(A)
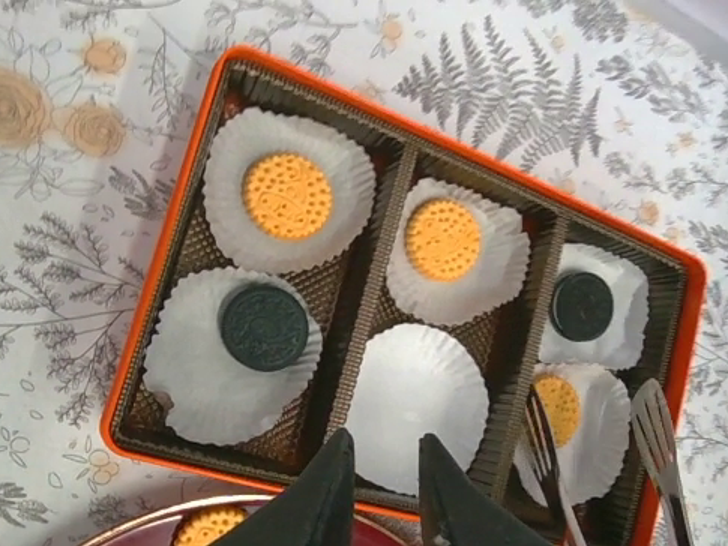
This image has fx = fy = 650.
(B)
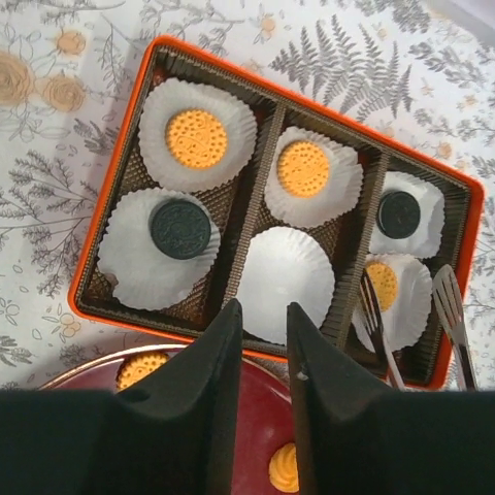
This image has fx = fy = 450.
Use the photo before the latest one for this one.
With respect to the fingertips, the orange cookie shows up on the right side of the frame.
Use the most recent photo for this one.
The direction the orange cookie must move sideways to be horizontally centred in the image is left.
